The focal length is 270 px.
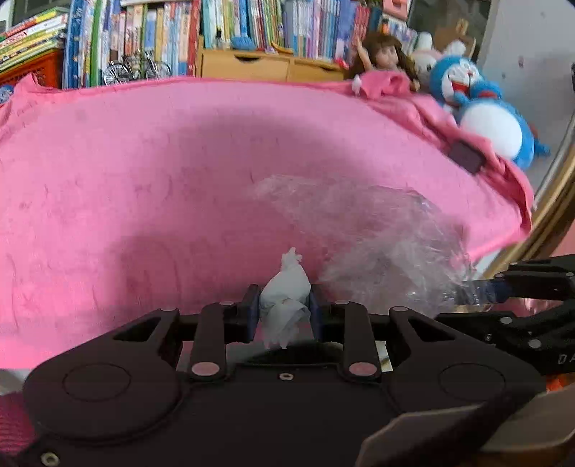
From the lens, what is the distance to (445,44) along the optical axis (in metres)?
0.579

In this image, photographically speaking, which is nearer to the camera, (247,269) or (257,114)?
(247,269)

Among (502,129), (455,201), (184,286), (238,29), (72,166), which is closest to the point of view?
(184,286)

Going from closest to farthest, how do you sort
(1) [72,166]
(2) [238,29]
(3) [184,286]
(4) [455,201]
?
(3) [184,286] < (1) [72,166] < (4) [455,201] < (2) [238,29]

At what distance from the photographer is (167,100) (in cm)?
42.0

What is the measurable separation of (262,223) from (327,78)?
0.669 meters

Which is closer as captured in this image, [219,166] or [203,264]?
[203,264]

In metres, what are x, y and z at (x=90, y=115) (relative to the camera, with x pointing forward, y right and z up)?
(0.338, -0.333, 0.188)

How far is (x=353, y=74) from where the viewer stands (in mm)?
680

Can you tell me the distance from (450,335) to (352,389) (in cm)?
4.1

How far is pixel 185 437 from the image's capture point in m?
0.036

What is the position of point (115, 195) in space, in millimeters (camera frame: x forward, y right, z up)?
(203, -151, 27)

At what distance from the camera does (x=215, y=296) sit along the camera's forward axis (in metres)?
0.162

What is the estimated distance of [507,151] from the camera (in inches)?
15.00

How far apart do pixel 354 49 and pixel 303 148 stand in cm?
59.8

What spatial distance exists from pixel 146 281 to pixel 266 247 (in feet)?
0.283

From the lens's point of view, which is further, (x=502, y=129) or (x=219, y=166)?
(x=502, y=129)

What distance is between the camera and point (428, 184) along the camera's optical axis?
1.094 ft

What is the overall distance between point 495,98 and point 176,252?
68.2 centimetres

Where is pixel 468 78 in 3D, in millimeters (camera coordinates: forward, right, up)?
(463, 441, 358)

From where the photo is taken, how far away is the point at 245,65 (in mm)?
603

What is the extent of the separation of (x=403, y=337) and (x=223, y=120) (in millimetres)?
371

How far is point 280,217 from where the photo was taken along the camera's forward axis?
21.9 cm
